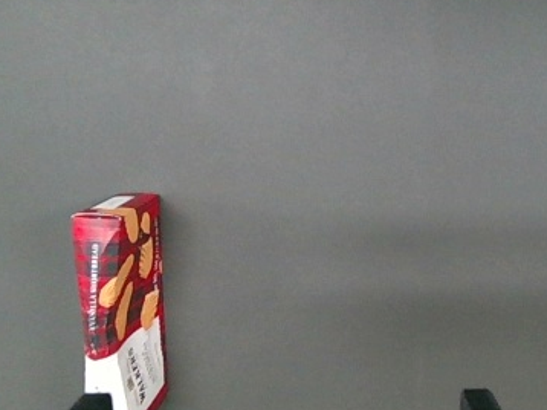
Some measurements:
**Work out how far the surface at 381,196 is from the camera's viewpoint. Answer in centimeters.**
55.5 centimeters

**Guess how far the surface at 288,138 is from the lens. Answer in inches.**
21.8 inches

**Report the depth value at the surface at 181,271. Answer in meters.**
0.584 meters

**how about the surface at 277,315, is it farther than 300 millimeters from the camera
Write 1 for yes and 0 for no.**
1

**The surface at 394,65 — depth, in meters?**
0.534 meters

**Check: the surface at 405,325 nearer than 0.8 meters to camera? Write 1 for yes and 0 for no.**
1

